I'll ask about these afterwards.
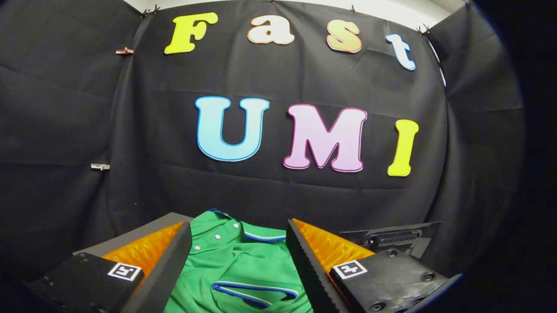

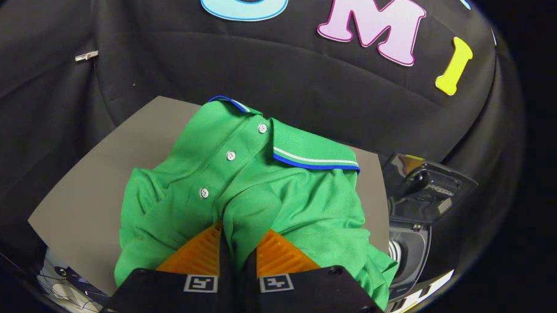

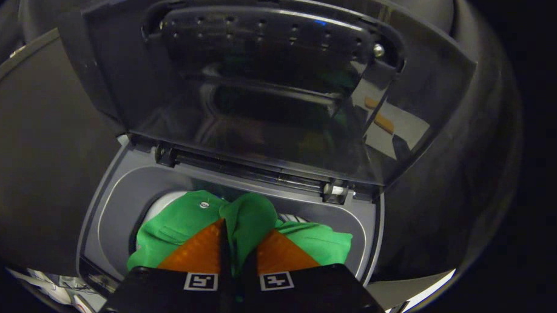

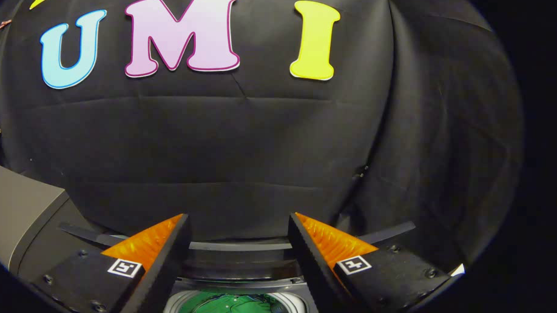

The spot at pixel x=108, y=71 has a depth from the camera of 40.6 centimetres.
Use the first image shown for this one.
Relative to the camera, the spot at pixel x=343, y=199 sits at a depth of 91.4 centimetres.
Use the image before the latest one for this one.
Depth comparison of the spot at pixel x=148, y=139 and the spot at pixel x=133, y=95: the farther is the spot at pixel x=148, y=139.
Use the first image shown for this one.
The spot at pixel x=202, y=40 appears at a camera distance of 81.1 centimetres.
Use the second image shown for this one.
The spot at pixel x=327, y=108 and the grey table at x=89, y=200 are 80.9 centimetres apart.
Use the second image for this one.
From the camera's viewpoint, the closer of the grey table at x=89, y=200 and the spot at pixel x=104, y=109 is the grey table at x=89, y=200.
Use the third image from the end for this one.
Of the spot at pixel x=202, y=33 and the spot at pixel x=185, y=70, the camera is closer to the spot at pixel x=202, y=33.
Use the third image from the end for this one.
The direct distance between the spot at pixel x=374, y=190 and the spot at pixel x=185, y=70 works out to 78.9 centimetres.
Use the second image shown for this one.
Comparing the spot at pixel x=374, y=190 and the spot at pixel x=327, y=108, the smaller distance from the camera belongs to the spot at pixel x=374, y=190.
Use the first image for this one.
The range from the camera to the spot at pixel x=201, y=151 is 87.1 centimetres.
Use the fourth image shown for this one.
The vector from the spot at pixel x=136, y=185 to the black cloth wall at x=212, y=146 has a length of 40.8 centimetres.
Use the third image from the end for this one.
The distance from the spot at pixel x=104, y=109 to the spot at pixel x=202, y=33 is 67.5 centimetres.
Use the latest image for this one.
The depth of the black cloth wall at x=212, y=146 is 66.5 centimetres.
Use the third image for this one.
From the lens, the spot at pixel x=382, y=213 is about 29.3 centimetres away.
